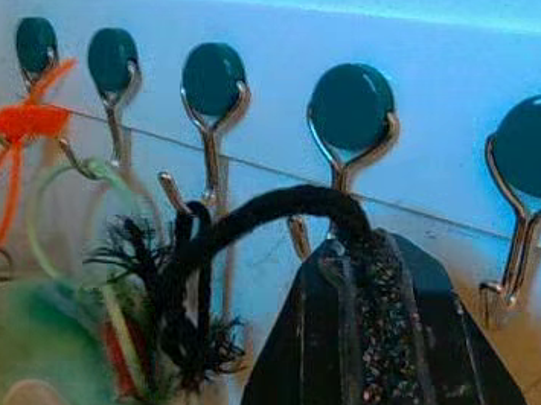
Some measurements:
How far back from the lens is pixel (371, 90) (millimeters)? Roughly 122 mm.
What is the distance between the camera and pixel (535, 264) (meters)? Looks like 0.111 m.
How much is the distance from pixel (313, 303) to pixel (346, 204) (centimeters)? It comes to 3.4 cm.
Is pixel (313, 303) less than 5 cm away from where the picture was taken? no
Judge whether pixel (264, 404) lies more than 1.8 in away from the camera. yes
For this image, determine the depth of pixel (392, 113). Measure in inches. 4.8 in.
